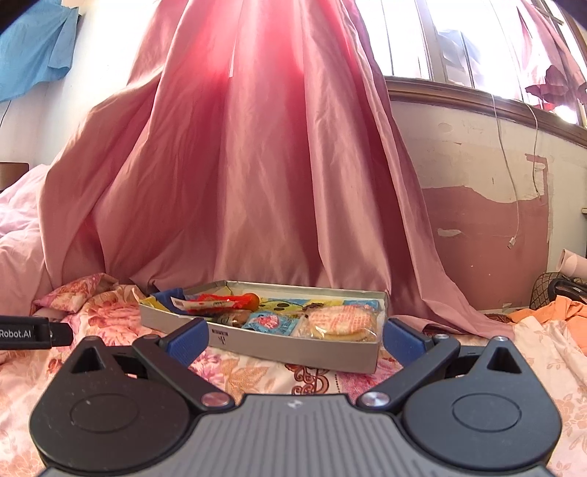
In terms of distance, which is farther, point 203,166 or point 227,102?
point 203,166

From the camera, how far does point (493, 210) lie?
57.1cm

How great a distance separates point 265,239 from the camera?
22.32 inches

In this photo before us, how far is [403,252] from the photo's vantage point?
507 millimetres

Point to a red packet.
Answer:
[217,303]

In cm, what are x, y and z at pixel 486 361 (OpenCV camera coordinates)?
(5.8, 3.2, 6.3)

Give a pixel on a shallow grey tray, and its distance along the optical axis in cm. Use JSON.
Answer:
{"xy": [294, 350], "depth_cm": 27.8}

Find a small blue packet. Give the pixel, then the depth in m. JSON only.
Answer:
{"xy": [270, 322], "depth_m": 0.333}

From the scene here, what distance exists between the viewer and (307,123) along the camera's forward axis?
481mm

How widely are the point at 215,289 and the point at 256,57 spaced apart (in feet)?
1.69

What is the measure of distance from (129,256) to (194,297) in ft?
0.67

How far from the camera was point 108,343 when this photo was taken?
31.5cm

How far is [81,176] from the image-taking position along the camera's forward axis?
41.6cm

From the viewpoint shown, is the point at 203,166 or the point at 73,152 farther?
the point at 203,166

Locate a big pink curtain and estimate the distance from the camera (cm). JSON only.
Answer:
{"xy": [239, 165], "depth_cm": 52.9}

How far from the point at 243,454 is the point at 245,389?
10.18 inches

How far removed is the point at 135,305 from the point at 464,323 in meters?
0.61

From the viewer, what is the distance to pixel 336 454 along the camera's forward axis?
0.04 m

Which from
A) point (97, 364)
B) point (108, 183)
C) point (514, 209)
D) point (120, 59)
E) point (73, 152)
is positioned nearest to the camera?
point (97, 364)

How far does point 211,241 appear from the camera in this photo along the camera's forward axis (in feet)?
2.17

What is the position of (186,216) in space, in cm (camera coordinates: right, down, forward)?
(-28.5, -10.1, 66.8)
